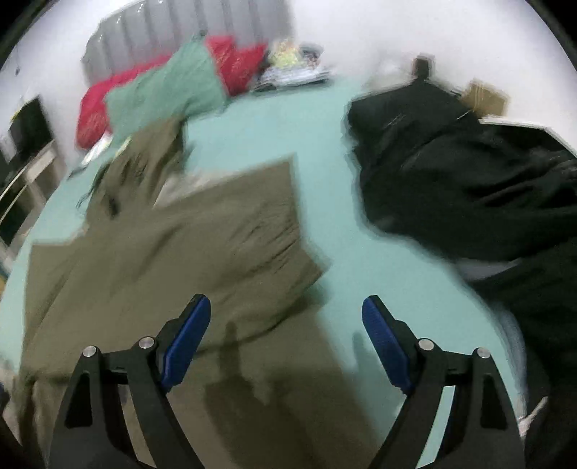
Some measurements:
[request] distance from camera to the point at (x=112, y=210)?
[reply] 0.278m.
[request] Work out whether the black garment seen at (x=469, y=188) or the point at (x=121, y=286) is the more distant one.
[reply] The point at (x=121, y=286).
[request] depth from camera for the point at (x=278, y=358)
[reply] 0.157m.
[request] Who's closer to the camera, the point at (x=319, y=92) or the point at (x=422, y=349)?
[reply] The point at (x=422, y=349).
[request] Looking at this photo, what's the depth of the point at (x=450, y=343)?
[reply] 0.146m.
